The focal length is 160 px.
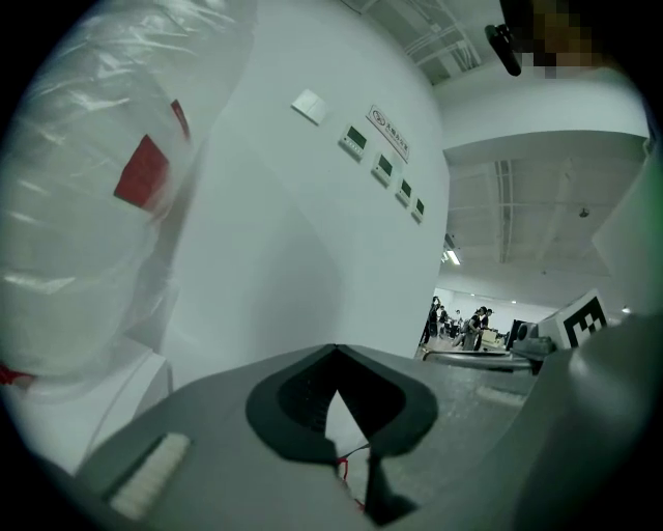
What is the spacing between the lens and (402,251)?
0.536m

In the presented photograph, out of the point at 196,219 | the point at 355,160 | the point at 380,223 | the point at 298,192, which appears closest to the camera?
the point at 196,219

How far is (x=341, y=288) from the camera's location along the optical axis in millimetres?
396

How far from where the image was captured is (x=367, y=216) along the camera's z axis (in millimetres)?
423

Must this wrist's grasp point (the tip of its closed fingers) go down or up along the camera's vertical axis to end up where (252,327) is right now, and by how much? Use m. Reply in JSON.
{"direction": "down", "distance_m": 0.067}

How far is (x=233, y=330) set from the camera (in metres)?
0.262

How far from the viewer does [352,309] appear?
0.425 meters

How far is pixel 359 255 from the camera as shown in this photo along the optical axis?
0.421m

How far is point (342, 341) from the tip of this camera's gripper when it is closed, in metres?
0.346

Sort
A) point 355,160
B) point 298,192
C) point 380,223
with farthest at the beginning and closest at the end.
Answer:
point 380,223, point 355,160, point 298,192

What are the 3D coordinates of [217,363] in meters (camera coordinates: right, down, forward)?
(-0.233, 0.194, 0.243)

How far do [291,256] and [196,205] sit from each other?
203mm

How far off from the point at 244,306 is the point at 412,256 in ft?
1.927

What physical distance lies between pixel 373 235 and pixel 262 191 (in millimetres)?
312

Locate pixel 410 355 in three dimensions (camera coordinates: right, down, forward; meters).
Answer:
(0.400, 0.453, 0.694)

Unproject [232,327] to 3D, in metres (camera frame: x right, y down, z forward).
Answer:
(-0.193, 0.116, 0.261)

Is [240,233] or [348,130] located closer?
[240,233]

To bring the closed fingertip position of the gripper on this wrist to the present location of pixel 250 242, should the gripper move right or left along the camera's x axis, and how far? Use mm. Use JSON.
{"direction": "left", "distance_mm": 161}

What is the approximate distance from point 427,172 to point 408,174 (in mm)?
212

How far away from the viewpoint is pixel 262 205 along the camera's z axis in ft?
0.897

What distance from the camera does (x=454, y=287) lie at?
158.61 inches

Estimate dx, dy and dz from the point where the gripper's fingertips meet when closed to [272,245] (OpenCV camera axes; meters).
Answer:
(-0.125, -0.096, 0.184)

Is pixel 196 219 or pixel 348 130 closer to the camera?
pixel 196 219

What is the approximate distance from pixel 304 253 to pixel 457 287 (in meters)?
5.335

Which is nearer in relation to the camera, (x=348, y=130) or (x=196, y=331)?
(x=196, y=331)

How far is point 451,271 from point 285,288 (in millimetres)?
5453

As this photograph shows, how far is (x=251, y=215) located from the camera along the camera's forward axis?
0.265 meters
